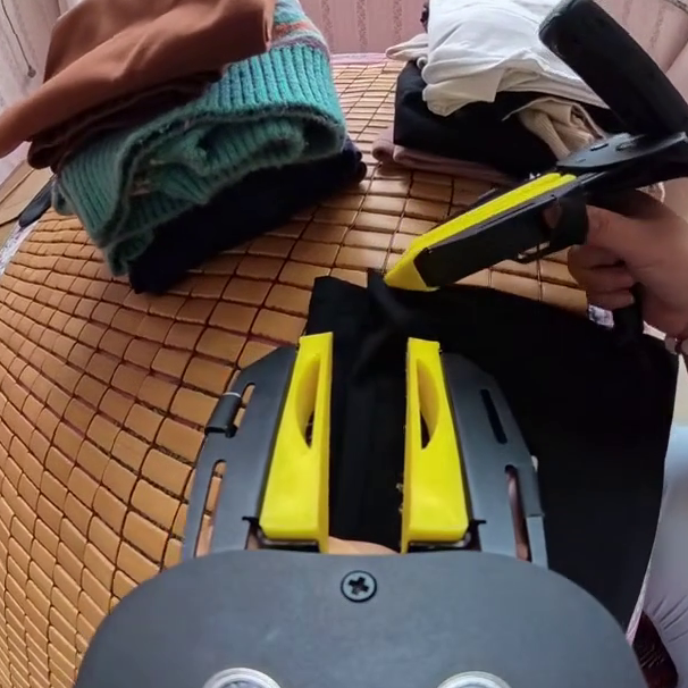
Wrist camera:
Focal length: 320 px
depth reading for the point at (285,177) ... 27.3 cm
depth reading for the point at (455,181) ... 32.1 cm
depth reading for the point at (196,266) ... 31.6 cm
